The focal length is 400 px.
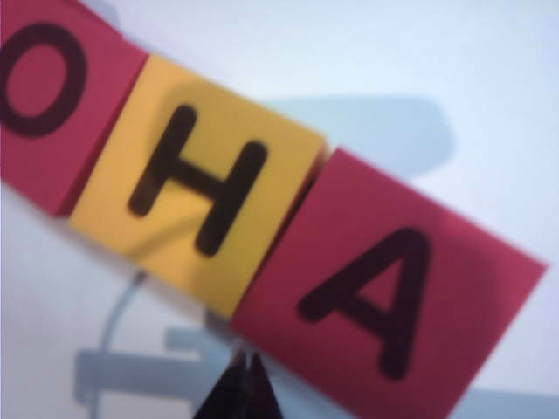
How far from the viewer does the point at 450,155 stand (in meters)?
0.129

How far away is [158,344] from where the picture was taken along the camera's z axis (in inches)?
5.66

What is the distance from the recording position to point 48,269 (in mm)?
151

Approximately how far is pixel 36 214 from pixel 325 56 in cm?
12.2

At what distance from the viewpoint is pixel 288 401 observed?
0.136 meters

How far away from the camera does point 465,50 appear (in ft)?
0.423

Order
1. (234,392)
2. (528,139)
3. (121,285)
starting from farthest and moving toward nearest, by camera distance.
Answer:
(121,285) → (528,139) → (234,392)

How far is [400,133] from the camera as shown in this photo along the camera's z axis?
0.431 feet

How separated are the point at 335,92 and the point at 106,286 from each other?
10.8 cm

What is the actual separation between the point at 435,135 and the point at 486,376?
78 mm

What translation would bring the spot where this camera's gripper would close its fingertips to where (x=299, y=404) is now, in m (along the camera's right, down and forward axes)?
(0.014, 0.029, 0.039)

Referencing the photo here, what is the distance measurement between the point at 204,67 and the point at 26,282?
4.17 inches

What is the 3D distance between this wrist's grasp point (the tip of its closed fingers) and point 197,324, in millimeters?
51

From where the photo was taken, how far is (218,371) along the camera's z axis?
14.0 centimetres

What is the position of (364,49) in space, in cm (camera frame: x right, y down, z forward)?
(2.7, -5.3, 13.4)

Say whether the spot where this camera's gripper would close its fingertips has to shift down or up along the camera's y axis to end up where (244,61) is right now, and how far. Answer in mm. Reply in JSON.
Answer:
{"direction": "up", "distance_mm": 89}

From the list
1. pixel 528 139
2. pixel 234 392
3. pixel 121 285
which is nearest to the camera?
pixel 234 392

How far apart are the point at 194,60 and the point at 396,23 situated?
7.1 cm

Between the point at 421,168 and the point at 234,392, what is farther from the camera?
the point at 421,168

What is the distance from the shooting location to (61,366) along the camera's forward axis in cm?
15.0

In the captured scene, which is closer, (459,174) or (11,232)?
(459,174)

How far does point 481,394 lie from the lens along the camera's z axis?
12.5cm

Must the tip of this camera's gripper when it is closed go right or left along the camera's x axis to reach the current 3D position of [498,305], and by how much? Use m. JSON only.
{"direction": "right", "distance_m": 0.056}

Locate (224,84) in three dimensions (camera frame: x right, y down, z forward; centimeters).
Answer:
(-2.1, -4.4, 14.1)

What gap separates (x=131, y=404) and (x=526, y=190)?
154 millimetres

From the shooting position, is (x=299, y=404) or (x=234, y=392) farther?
(x=299, y=404)

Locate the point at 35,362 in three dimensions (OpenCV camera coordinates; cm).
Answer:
(-9.5, 5.9, 15.2)
